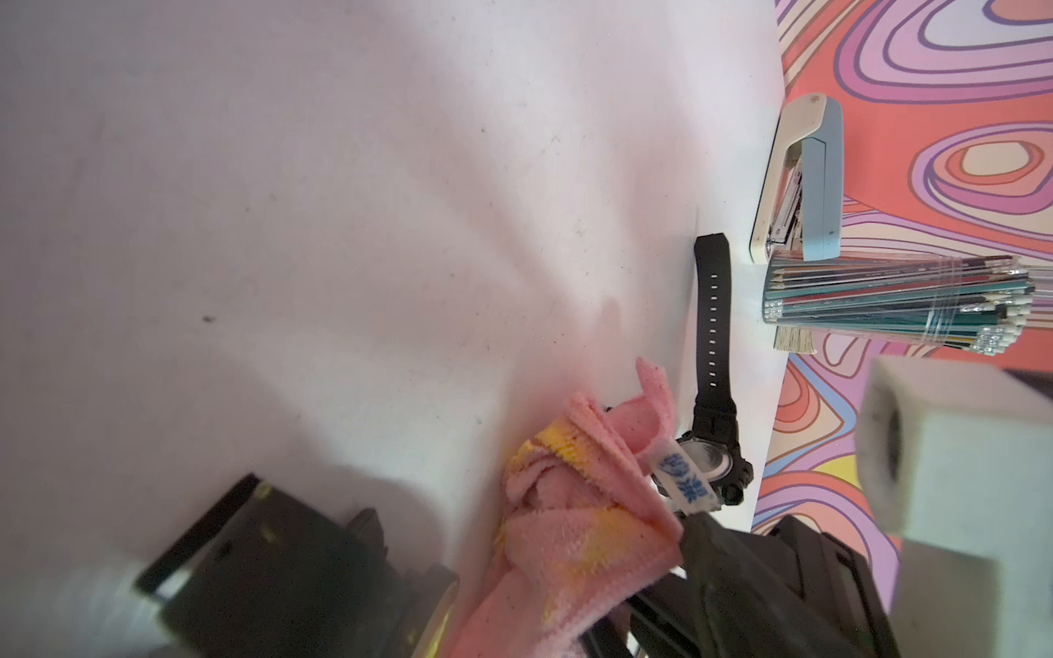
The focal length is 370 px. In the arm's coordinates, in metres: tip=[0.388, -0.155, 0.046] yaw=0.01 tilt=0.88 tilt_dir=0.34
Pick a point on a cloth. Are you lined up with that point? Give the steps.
Cloth: at (587, 542)
Where the gripper would land, going straight down: (453, 480)
Offset right in the image ≈ 0.026 m
Offset up in the image ≈ -0.019 m
Image right, in the arm's axes = (cos(yaw), sin(yaw)) = (cos(0.01), sin(0.01)) = (1.000, 0.010)
Image up, in the arm's axes = (-sin(yaw), cos(yaw)) = (-0.010, 1.000)
Move = offset right × image right + offset up × image up = 0.026 × (1.000, 0.010) + (-0.019) × (-0.010, 1.000) = (0.026, -0.019) m
Goal = tip + move = (0.388, -0.155) + (0.026, -0.019) = (0.414, -0.174) m
Distance to move = √(0.026² + (-0.019)²) = 0.032 m
Lined up (within 0.02 m)? 0.032 ≥ 0.02, so no
